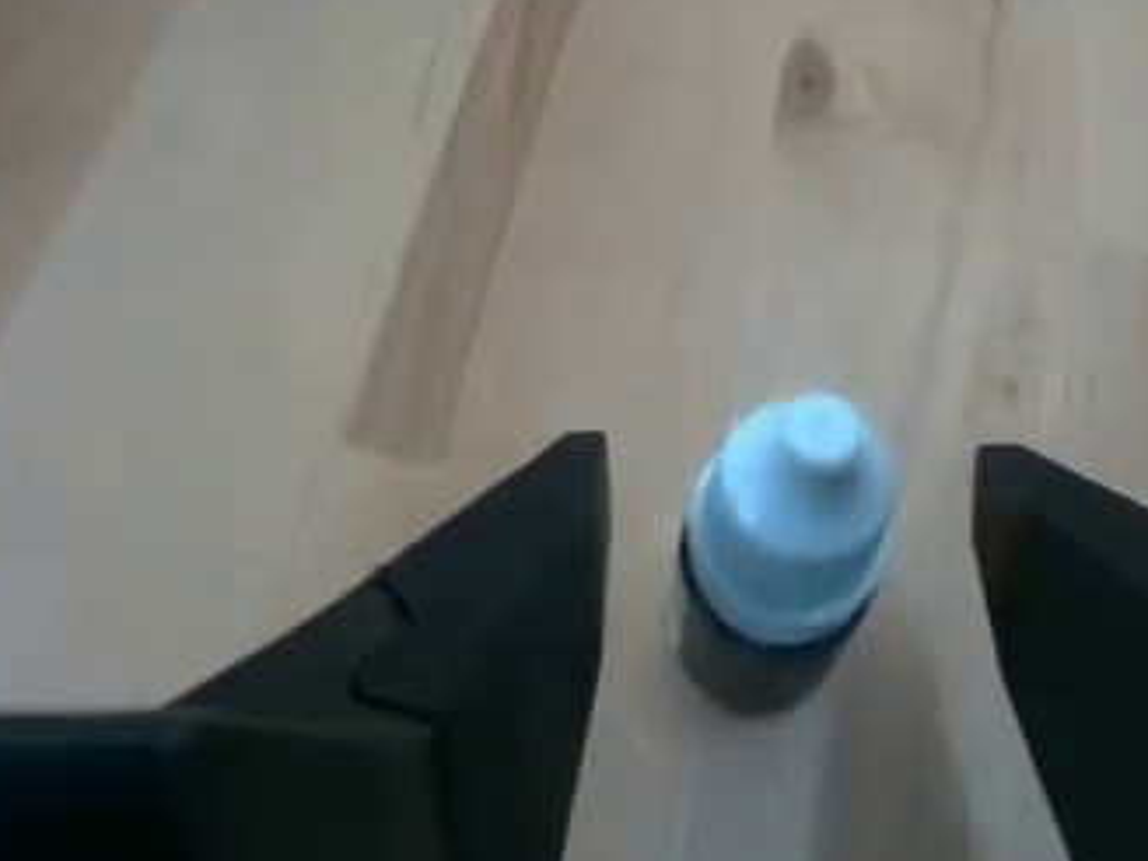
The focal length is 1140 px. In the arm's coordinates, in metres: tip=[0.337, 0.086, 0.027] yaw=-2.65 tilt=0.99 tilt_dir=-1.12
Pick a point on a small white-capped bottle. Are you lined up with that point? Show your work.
Small white-capped bottle: pixel (782, 547)
Where the gripper would land, going straight down: (797, 485)
Error right in the image ≈ -0.002 m
Error up in the image ≈ -0.009 m
Image right, in the arm's axes = (cos(yaw), sin(yaw)) = (cos(-2.65), sin(-2.65)) = (-0.882, -0.472)
Image up, in the arm's axes = (-sin(yaw), cos(yaw)) = (0.472, -0.882)
Move = error right * image right + error up * image up = -0.002 * (-0.882, -0.472) + (-0.009) * (0.472, -0.882) = (-0.002, 0.009) m
New position = tip + move = (0.337, 0.086) + (-0.002, 0.009) = (0.335, 0.095) m
Distance to move = sqrt((-0.002)^2 + 0.009^2) = 0.009 m
Lined up (within 0.02 m)? 0.009 < 0.02, so yes
